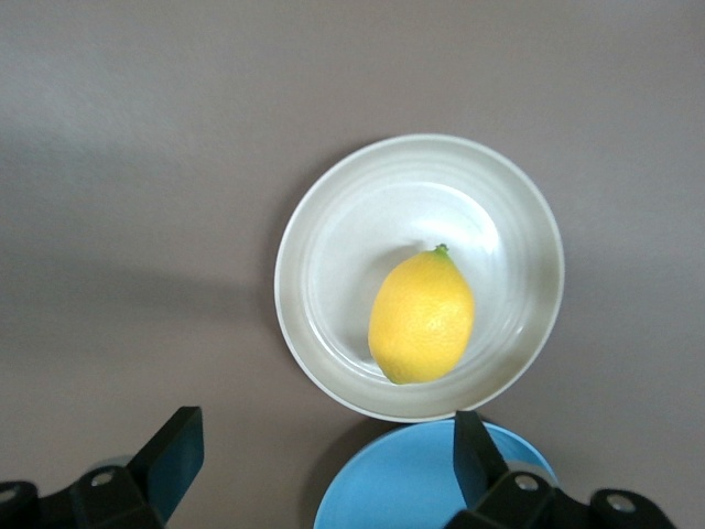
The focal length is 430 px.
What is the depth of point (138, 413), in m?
0.31
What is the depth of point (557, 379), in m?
0.34
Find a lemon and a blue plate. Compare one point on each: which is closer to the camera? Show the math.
Lemon: pixel (422, 316), depth: about 24.9 cm
Blue plate: pixel (398, 484), depth: about 33.2 cm
Compare the depths: 24.9 < 33.2
Closer: lemon
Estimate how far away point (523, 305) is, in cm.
30.9
